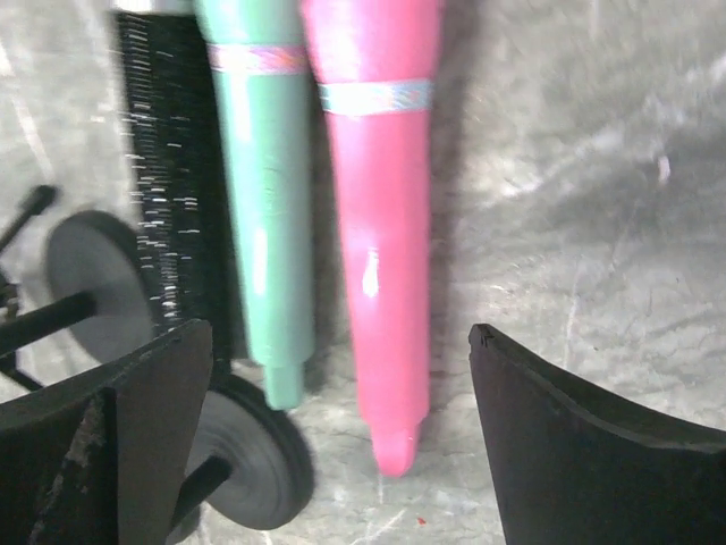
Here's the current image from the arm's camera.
Relative to the camera, is the point at (389, 504) nearer than the point at (382, 192)? Answer: No.
Taking 13 cm as the threshold, is the point at (102, 55) beyond it from the camera? Answer: Yes.
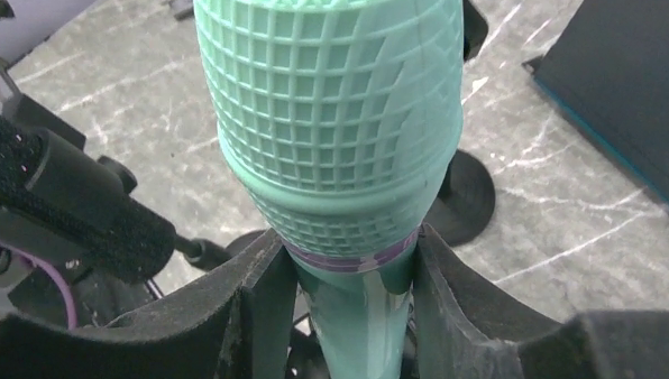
Relative to the camera, is the point at (289, 155) nearer than the point at (8, 274)? Answer: Yes.
Taking 2.8 cm as the threshold, is the point at (374, 42) beyond it from the camera? Answer: Yes.
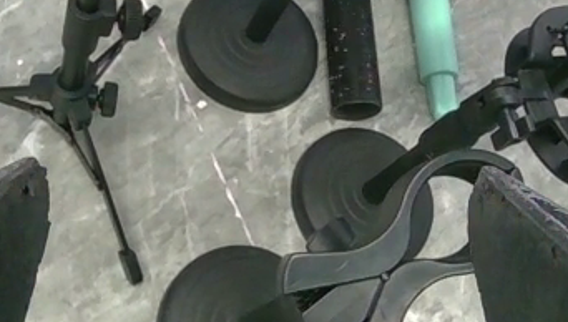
Relative to the camera, is the point at (432, 153) nearer than the point at (342, 146)? Answer: Yes.
Taking 100 cm as the threshold, is the point at (337, 35) beyond it from the camera? Answer: No.
